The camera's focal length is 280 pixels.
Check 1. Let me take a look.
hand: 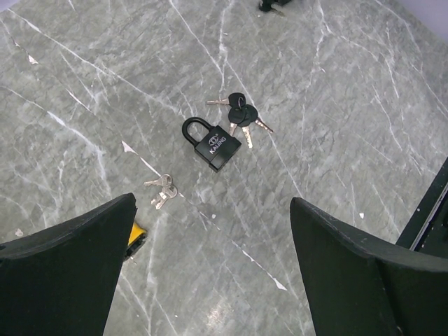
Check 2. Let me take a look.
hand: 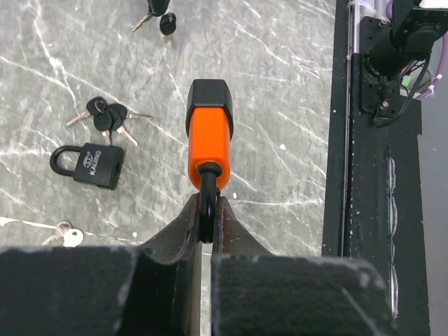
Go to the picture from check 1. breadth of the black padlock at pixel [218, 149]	54 mm
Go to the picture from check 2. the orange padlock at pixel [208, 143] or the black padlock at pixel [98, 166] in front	the orange padlock
